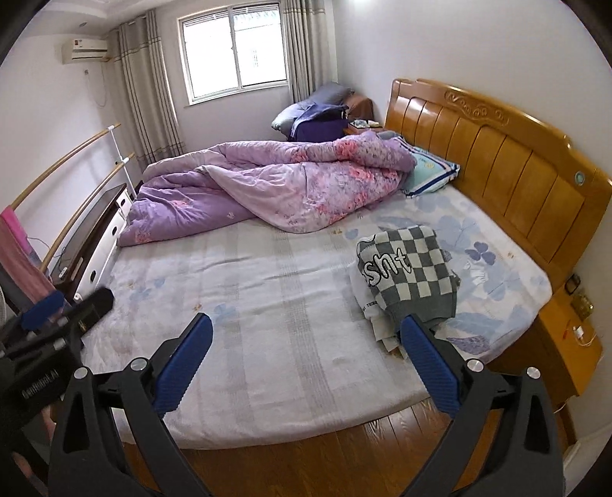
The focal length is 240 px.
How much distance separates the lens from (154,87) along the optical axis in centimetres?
205.8

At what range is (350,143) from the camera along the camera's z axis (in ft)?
3.484

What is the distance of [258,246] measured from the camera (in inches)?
37.39

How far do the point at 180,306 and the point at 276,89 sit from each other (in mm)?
3000

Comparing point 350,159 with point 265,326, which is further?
point 350,159

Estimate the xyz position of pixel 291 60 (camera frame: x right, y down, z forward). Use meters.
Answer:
(-0.187, -2.383, 2.334)

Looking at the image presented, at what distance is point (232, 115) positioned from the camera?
2.721 metres

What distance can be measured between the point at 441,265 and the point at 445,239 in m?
0.327

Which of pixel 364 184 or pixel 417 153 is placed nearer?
pixel 364 184

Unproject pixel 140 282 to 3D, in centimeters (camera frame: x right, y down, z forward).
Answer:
(-69.6, 14.1, 82.1)

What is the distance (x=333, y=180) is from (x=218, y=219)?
0.549 meters

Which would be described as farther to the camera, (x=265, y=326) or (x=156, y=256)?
(x=156, y=256)

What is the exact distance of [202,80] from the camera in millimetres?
2405

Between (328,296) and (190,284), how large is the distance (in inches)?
20.12

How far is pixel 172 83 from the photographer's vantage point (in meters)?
2.185

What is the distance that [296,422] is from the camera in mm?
476

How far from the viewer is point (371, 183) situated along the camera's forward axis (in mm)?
1036

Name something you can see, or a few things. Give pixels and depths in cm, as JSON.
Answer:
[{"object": "wide bed", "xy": [267, 307], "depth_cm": 73.6}, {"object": "wooden headboard", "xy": [498, 160], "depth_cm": 81.9}]
